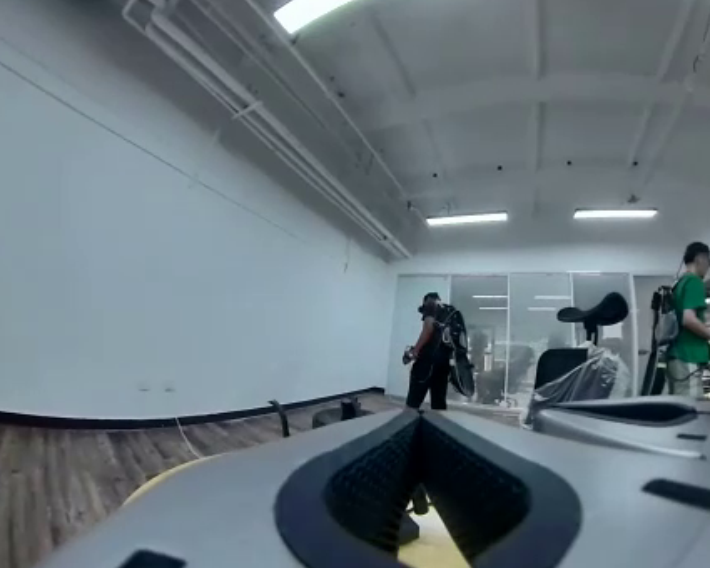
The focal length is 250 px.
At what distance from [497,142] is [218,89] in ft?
11.63

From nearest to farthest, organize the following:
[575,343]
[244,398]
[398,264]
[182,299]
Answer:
[182,299]
[244,398]
[575,343]
[398,264]

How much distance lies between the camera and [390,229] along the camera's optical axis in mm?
4911

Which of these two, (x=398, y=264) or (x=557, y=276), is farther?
(x=398, y=264)

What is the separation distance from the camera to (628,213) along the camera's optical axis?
211.1 cm

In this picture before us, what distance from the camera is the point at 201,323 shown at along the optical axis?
2461 mm

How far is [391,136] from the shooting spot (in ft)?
11.51

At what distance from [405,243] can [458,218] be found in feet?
5.75

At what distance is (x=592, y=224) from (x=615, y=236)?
0.51 meters

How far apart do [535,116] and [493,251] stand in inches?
101.81

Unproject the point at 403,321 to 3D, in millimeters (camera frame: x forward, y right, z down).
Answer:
(5029, 970, 776)

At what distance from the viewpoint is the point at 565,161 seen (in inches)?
110.27

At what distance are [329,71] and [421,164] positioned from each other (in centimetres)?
209.3

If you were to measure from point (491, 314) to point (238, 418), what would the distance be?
424.1 centimetres

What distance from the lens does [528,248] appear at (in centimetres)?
396.6

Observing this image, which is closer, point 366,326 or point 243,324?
point 243,324

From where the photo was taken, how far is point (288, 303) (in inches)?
132.01

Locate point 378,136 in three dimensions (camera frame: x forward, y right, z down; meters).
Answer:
(3.561, 0.280, -2.283)

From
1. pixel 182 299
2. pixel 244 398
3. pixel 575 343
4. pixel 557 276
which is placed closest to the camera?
pixel 182 299

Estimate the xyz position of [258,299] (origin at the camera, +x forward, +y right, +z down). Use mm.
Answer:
(2998, -1149, 185)

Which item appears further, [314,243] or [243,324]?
[314,243]

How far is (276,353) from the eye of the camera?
3.17 m

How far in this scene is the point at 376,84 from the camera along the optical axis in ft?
8.83
